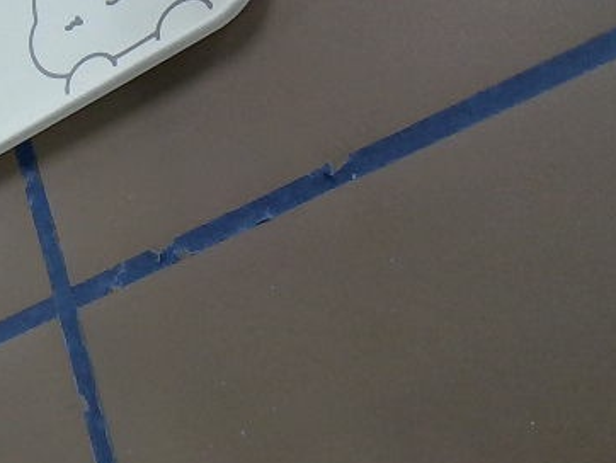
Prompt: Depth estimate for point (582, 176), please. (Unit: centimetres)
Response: That's 26.8 cm.

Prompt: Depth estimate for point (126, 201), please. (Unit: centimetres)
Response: That's 33.0 cm.

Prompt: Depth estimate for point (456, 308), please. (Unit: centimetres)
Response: That's 27.6 cm.

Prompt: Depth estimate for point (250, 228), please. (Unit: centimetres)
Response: That's 30.8 cm.

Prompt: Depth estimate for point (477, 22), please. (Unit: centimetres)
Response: That's 28.8 cm.

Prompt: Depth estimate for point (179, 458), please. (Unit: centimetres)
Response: That's 30.5 cm.

